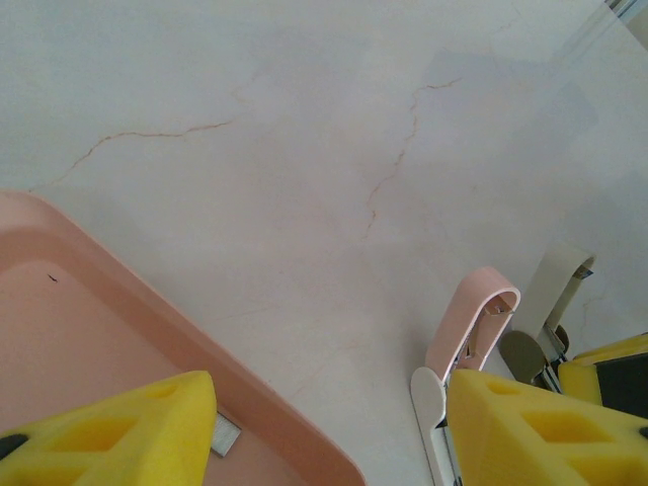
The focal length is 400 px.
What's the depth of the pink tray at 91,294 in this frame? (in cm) 17.0
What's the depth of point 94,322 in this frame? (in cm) 16.6
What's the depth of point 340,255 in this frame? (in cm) 22.7
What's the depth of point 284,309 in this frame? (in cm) 20.0
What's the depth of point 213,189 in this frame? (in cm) 22.0
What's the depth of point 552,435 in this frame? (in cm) 7.1
